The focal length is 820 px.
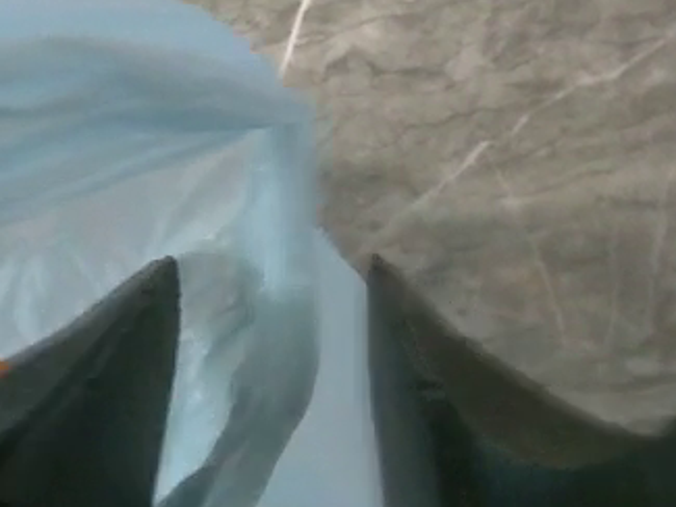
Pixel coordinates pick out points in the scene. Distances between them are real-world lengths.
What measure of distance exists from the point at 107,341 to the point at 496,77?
191 millimetres

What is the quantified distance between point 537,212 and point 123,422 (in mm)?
178

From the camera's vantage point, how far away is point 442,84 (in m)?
0.272

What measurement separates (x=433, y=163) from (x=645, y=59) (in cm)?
7.2

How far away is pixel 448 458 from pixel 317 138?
229 mm

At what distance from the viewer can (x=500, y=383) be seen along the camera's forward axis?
94 millimetres

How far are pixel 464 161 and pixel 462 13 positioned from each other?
2.03 inches

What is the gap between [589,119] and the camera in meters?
0.250

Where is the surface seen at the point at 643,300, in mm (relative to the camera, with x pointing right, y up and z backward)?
(86, -13, -237)

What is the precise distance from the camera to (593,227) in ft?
0.804

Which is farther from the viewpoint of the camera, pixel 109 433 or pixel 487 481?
pixel 109 433

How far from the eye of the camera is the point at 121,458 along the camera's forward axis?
0.101m

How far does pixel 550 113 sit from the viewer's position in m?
0.255

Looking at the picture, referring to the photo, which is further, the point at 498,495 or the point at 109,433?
the point at 109,433

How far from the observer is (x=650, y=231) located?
239 millimetres

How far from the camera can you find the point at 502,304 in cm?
25.4

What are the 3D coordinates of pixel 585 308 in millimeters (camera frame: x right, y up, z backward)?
(72, -16, -243)

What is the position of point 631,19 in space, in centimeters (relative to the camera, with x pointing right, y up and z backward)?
(9.0, 7.2, -24.8)

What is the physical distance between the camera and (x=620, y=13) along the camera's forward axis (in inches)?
9.84

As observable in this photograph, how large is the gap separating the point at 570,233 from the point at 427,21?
0.289 feet
